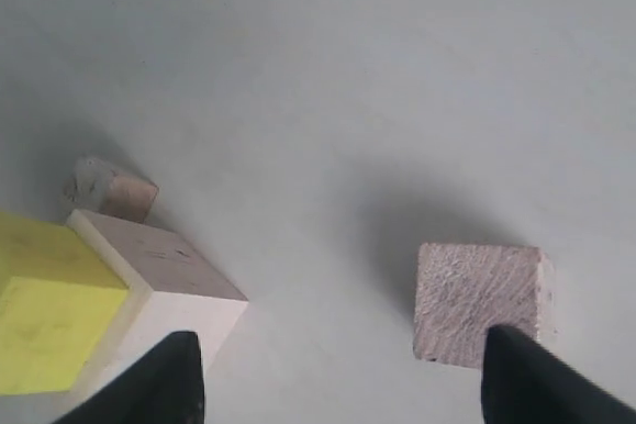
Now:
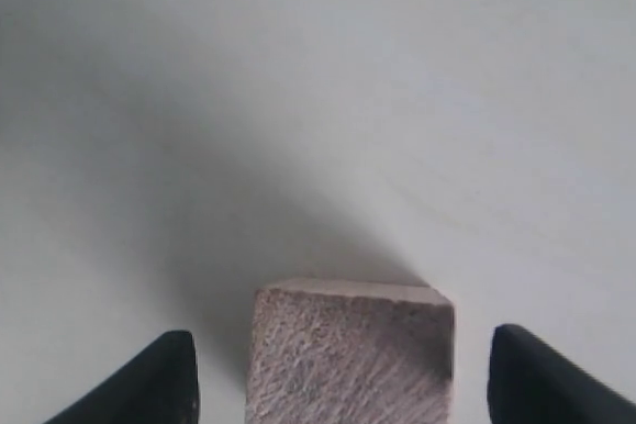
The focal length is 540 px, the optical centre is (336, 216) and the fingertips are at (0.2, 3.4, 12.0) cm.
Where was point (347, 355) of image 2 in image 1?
[473, 278]
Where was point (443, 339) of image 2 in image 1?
[533, 268]
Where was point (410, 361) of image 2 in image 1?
[512, 281]
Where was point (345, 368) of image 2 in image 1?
[472, 286]
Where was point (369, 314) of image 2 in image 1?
[486, 255]
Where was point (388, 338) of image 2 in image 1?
[498, 268]
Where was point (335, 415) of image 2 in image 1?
[467, 314]
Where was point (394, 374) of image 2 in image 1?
[503, 288]
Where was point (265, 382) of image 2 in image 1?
[425, 295]
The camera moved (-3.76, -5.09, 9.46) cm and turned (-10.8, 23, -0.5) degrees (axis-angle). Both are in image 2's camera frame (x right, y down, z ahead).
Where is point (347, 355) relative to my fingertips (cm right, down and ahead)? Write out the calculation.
In image 1: (473, 278)
Lens distortion: small
With the camera's turn undone = (473, 278) rotated by (10.8, -23, 0.5) degrees = (252, 175)
Disparity in y = 175 - 355 = -180 px
Pixels from centre = 175 - 216 = -41 px
Depth = (focal length * move down - pixels from centre * move ahead) / disparity = (540 * (-5.09) - (-41) * 9.46) / (-180) = (-2748.6 - (-387.86)) / (-180) = -2360.74 / (-180) = 13.1 cm
Right of the camera = (x - centre x) * depth / focal length = (347 - 336) * 13.1 / 540 = 0.3 cm
Down from the camera = (y - centre y) * depth / focal length = (355 - 216) * 13.1 / 540 = 3.4 cm
Offset = (right, down, depth) - fingertips = (0.3, 3.4, 13.1) - (0.2, 3.4, 12.0) = (0.1, 0.0, 1.1) cm
Between the fingers? maybe
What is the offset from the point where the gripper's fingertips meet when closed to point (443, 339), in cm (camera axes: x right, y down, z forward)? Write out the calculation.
In image 1: (533, 268)
Lens distortion: small
With the camera's turn undone = (533, 268) rotated by (10.8, -23, 0.5) degrees = (307, 165)
Disparity in y = 165 - 339 = -174 px
Pixels from centre = 165 - 216 = -51 px
Depth = (focal length * move down - pixels from centre * move ahead) / disparity = (540 * (-5.09) - (-51) * 9.46) / (-174) = (-2748.6 - (-482.46)) / (-174) = -2266.14 / (-174) = 13.0 cm
Right of the camera = (x - centre x) * depth / focal length = (443 - 336) * 13.0 / 540 = 2.6 cm
Down from the camera = (y - centre y) * depth / focal length = (339 - 216) * 13.0 / 540 = 3.0 cm
Offset = (right, down, depth) - fingertips = (2.6, 3.0, 13.0) - (0.2, 3.4, 12.0) = (2.4, -0.4, 1.0) cm
Between the fingers? maybe
